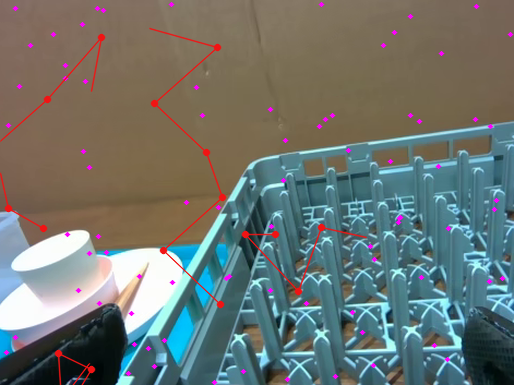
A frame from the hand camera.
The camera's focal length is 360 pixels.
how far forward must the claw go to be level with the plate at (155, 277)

276 millimeters

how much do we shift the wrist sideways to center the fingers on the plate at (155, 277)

169 millimeters to the left

